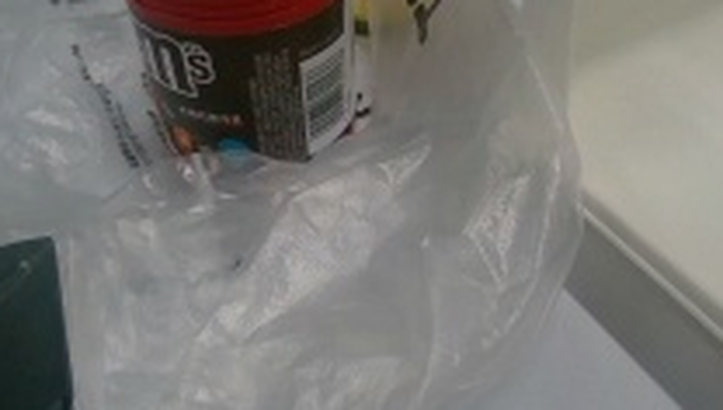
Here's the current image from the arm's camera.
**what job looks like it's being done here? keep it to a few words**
bagging or unbagging groceries

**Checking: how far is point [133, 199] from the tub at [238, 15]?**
roughly 5.3 cm

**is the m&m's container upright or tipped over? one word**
upright

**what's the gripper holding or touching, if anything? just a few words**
nothing that i can see

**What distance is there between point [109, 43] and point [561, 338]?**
roughly 18.7 cm

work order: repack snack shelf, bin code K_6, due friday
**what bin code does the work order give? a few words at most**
K_6

